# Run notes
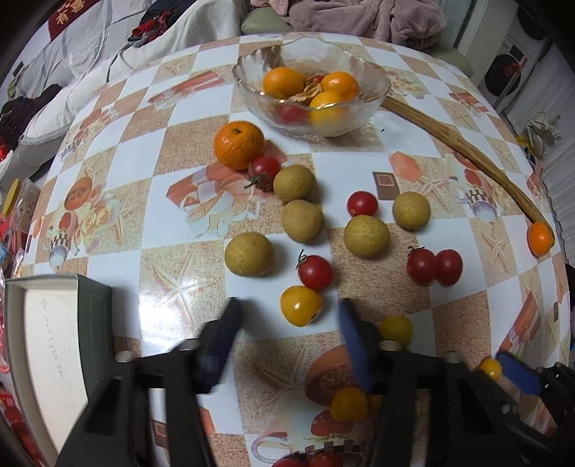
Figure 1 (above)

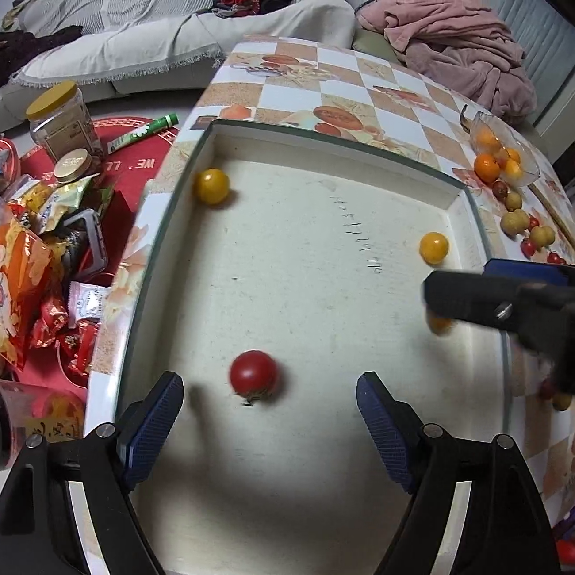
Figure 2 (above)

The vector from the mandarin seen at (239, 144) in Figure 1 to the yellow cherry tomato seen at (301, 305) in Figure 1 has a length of eleven centimetres.
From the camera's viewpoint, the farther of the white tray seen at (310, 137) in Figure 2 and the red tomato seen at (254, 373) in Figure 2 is the white tray.
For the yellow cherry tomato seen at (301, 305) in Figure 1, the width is two centimetres.
